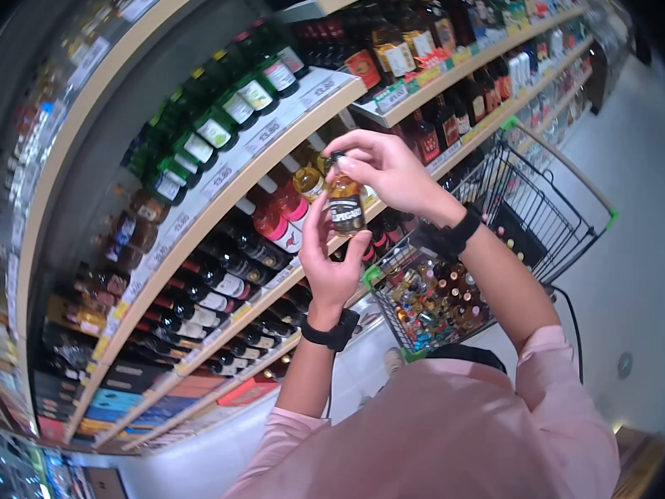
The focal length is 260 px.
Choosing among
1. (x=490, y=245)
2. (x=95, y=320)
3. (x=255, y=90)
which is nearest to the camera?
(x=490, y=245)

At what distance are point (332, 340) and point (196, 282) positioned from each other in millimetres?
543

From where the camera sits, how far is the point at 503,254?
248 millimetres

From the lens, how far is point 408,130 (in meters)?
0.693

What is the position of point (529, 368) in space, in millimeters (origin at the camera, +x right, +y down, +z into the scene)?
(235, 135, 216)

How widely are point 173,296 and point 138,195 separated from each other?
0.336 meters

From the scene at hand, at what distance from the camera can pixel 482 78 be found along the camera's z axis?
0.650 meters

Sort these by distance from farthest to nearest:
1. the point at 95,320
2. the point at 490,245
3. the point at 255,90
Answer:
1. the point at 95,320
2. the point at 255,90
3. the point at 490,245

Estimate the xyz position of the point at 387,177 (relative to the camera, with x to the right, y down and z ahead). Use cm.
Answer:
(5.7, -7.5, 25.7)

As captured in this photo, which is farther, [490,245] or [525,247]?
[525,247]

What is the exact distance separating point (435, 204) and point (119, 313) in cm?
86.1

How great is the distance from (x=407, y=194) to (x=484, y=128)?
821 millimetres

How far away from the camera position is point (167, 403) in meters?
1.220

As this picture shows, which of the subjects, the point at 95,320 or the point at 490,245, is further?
the point at 95,320

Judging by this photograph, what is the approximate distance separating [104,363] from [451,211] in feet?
3.948

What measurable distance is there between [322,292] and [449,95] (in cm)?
73.4

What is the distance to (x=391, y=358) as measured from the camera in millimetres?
1370

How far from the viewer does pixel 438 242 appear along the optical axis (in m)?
0.288

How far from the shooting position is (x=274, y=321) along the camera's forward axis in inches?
41.62

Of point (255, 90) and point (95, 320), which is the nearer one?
point (255, 90)

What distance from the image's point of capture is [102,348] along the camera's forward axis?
0.609 m

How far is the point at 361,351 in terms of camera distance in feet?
5.225

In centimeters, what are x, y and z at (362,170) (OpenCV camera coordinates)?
(3.3, -8.8, 27.9)
